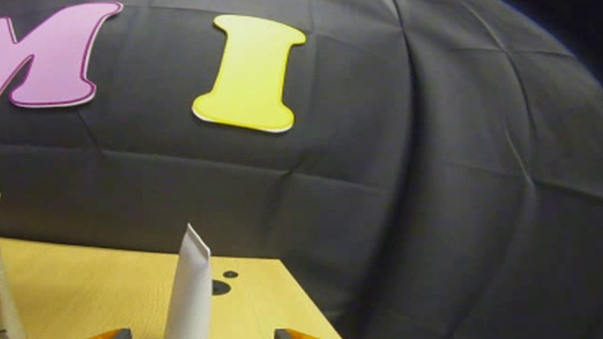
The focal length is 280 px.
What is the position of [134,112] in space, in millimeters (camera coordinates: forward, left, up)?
(382, 247, 119)

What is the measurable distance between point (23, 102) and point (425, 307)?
0.920m

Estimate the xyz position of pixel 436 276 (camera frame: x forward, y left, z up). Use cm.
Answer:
(54.0, -33.9, -23.1)

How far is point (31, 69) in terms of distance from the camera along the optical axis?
0.276m

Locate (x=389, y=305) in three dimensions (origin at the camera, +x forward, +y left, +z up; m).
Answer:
(0.570, -0.239, -0.330)

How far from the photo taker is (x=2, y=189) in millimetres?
278

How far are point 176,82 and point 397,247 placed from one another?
0.603 metres

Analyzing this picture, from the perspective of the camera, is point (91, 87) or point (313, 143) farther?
point (313, 143)

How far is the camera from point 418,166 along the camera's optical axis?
25.67 inches

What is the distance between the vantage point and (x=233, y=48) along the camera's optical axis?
1.428ft

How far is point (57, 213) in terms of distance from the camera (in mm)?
339

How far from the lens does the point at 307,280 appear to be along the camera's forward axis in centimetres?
57.3

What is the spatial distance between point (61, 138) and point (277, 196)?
0.396 m

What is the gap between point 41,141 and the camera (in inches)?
12.22

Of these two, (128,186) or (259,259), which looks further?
(259,259)

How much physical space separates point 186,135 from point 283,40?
28.9cm

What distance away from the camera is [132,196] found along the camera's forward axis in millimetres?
397

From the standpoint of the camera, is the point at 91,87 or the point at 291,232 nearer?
the point at 91,87

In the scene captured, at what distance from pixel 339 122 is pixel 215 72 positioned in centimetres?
25.2

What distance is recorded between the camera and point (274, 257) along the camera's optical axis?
529mm

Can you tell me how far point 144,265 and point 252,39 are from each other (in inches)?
19.31
